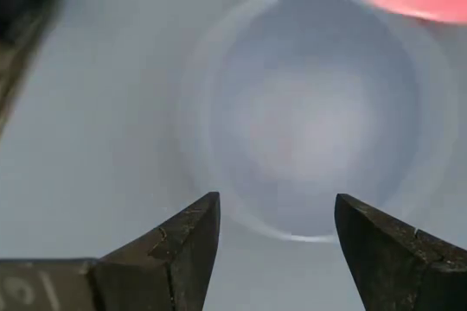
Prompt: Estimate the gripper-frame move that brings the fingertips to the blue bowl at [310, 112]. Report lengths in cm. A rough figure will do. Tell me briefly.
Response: 3 cm right, 1 cm up and 12 cm forward to reach the blue bowl at [310, 112].

